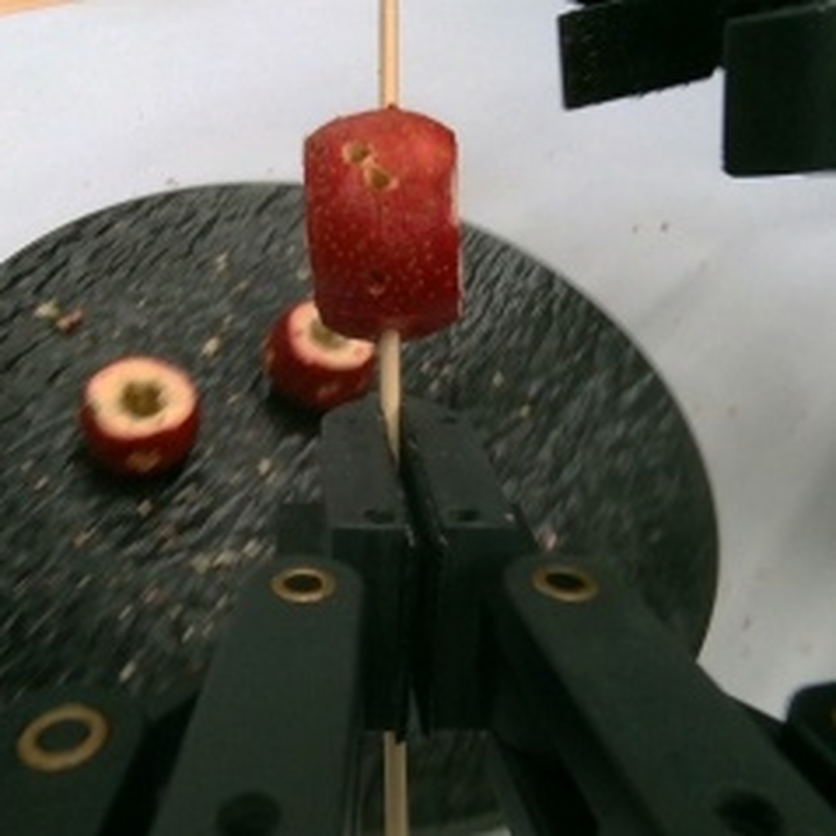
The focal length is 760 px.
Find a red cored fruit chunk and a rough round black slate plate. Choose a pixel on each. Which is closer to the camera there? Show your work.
Red cored fruit chunk: pixel (379, 152), depth ~ 7.9 cm
Rough round black slate plate: pixel (78, 568), depth ~ 17.1 cm
Compare the depths: 7.9 < 17.1
Closer to the camera: red cored fruit chunk
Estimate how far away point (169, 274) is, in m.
0.240
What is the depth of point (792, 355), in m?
0.278
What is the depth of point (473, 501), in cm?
8.0
